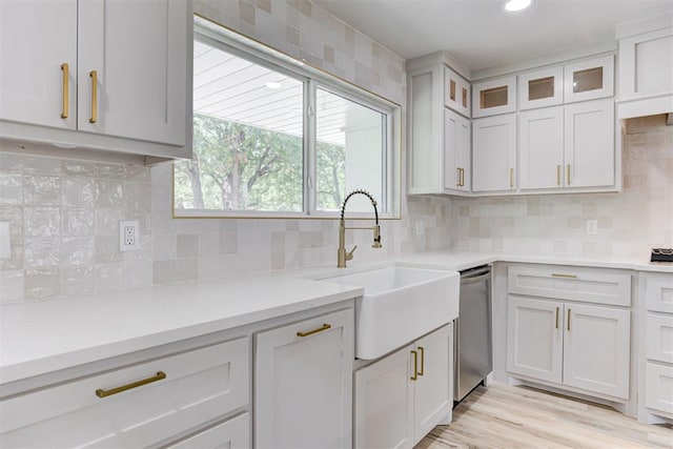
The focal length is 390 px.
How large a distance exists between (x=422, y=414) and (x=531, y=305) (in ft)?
4.33

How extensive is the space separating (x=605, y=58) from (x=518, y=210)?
126cm

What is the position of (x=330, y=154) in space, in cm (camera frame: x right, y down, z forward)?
(-4, -46, 256)

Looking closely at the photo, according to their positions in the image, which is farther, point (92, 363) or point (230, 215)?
point (230, 215)

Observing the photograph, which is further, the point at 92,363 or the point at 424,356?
the point at 424,356

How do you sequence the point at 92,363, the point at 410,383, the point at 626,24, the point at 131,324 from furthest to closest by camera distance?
the point at 626,24
the point at 410,383
the point at 131,324
the point at 92,363

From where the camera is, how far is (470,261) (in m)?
2.55

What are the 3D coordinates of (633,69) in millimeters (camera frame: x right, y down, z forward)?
(1905, -992, 2525)

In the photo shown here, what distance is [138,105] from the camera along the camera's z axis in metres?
1.17

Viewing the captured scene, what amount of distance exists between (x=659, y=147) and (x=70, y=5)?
3.46m

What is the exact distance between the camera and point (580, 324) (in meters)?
2.62

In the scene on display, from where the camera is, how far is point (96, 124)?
1079 millimetres

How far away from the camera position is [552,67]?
2957 millimetres

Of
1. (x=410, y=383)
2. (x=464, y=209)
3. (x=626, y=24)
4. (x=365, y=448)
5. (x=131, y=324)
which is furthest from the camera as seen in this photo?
(x=464, y=209)

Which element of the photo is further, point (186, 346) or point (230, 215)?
point (230, 215)

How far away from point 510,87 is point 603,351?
203cm

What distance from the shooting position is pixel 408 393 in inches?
73.5

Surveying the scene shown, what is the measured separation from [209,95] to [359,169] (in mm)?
1269

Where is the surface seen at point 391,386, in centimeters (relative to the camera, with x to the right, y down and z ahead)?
(24, 71, 174)

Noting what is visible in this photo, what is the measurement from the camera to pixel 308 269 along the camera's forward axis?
210 cm

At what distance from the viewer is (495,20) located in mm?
2473

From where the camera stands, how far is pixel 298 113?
2281 millimetres

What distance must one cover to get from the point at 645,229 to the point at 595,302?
2.45ft
